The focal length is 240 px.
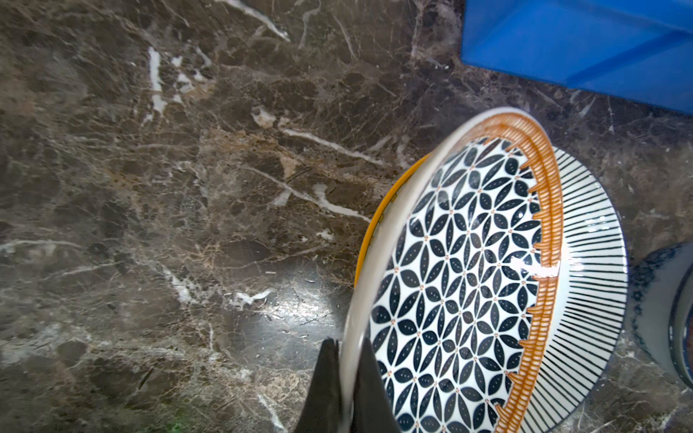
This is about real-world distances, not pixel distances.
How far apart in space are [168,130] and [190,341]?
14.2 cm

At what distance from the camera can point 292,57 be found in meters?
0.177

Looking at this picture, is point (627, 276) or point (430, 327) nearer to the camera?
point (430, 327)

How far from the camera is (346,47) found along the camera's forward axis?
0.184 m

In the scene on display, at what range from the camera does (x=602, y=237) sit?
7.13 inches

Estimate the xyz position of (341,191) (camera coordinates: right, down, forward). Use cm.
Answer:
(-0.2, -1.8, 18.9)

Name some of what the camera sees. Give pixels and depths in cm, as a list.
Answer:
- striped plate (592, 262): 18.8 cm

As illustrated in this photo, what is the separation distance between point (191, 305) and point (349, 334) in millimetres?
155

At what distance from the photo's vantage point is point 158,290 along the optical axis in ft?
0.564

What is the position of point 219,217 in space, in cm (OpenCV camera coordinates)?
(-8.9, 0.1, 17.6)

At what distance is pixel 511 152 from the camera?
0.139 metres

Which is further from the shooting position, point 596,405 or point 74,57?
point 596,405

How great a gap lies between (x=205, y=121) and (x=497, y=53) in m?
0.219

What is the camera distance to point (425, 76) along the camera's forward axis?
0.195 m

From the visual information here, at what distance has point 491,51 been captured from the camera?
18.1cm

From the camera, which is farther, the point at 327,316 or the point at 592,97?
the point at 592,97

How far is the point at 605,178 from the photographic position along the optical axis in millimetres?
232

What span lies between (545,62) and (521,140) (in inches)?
4.17
